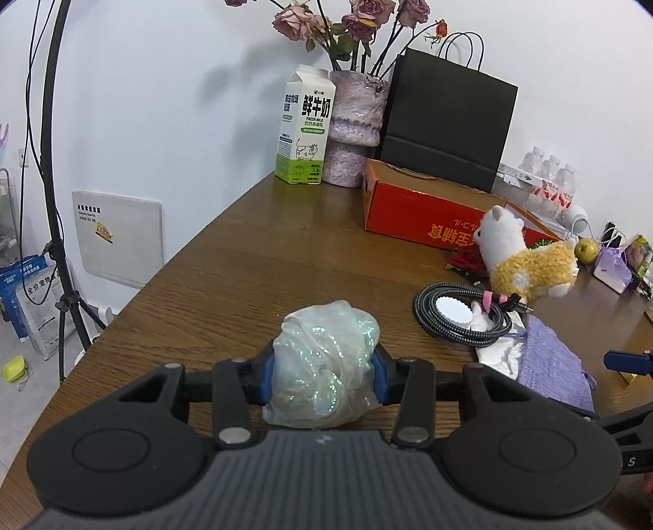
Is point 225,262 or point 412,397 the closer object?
point 412,397

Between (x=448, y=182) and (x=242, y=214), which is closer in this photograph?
(x=242, y=214)

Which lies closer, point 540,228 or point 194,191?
point 540,228

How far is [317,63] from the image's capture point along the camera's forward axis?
58.3 centimetres

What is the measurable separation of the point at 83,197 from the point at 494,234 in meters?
1.14

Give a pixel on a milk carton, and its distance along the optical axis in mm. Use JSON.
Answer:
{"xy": [304, 126], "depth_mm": 509}

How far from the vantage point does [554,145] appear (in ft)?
1.94

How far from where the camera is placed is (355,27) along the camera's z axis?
1.267 feet

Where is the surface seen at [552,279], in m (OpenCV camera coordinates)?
(0.222, 0.007, 0.238)

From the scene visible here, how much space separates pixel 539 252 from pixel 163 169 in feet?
2.83

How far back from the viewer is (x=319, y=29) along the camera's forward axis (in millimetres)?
417

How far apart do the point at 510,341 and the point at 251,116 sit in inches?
27.62

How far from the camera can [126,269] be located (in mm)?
895

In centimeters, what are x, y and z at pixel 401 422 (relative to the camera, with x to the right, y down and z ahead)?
(1.8, 3.6, 6.5)

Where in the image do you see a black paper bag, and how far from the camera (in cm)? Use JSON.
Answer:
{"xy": [449, 126], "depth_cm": 52.8}

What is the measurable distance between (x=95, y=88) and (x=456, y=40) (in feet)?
3.35

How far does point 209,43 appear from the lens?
1.836 ft

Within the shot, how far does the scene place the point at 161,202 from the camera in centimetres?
78.0

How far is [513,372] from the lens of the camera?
18.7cm
